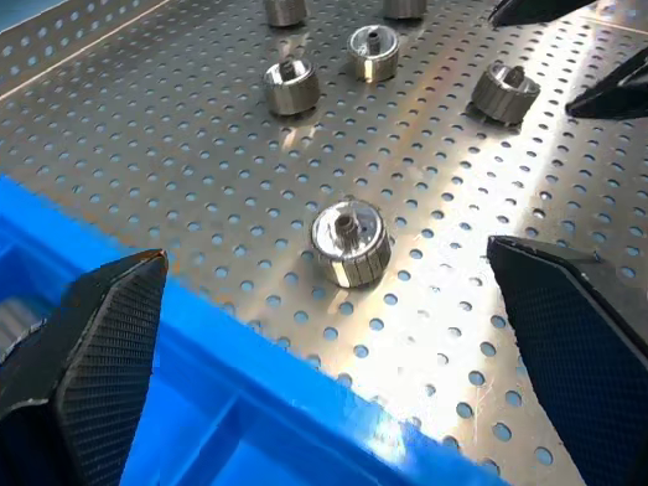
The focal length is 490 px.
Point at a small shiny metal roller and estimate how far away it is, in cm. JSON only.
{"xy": [373, 45], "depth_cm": 35.0}
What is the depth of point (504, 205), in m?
0.272
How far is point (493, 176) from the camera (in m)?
0.289
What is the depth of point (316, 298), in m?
0.235
